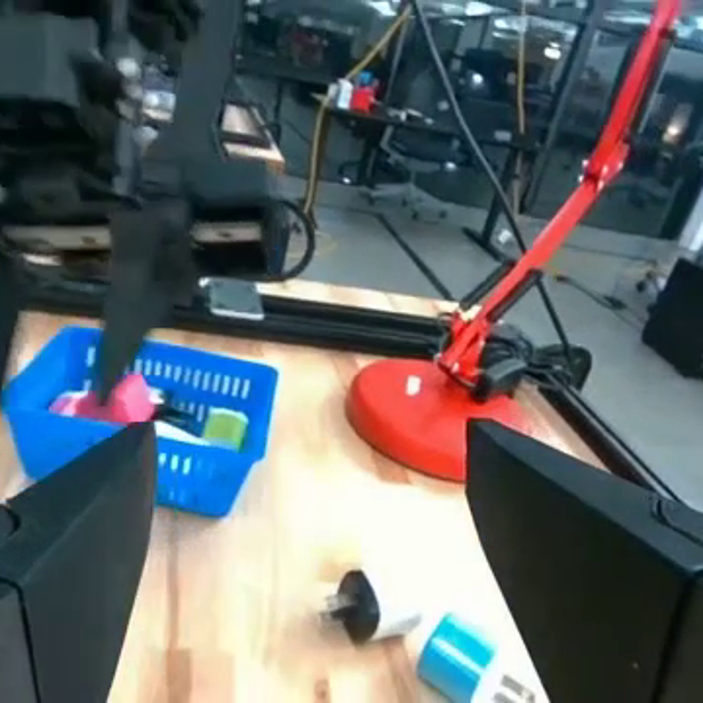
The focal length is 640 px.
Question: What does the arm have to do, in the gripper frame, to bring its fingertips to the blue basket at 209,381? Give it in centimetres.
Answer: Left by 5.0 cm; down by 12.6 cm; forward by 31.7 cm

